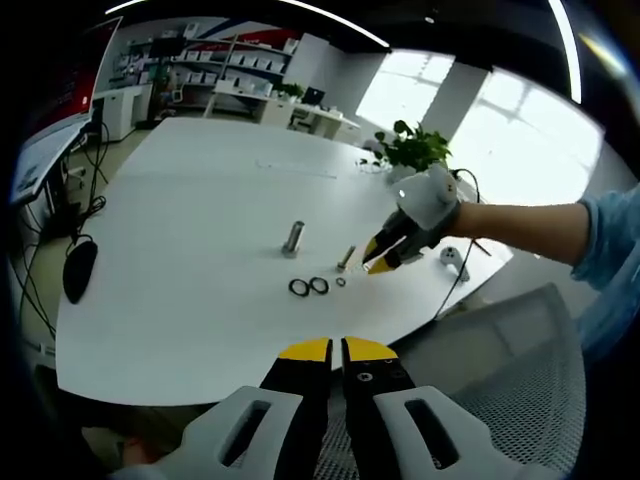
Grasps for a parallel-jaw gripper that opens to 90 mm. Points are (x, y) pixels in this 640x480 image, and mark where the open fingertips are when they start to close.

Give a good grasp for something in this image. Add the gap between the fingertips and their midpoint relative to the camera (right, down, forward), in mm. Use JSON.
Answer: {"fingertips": [[283, 235], [305, 241]], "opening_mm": 40, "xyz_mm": [-67, -9, 361]}

